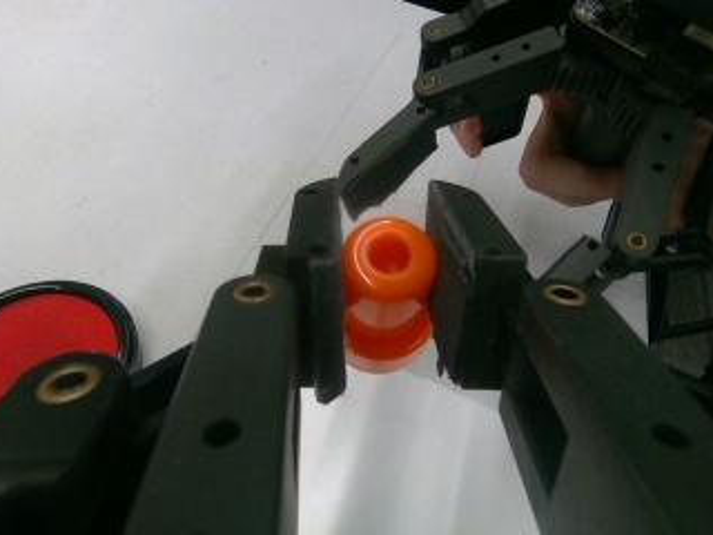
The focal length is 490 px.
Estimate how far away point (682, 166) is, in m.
0.147
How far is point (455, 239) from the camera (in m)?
0.092
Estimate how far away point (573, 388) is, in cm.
6.1
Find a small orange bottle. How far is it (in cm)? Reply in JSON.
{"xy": [391, 261], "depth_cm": 10.5}
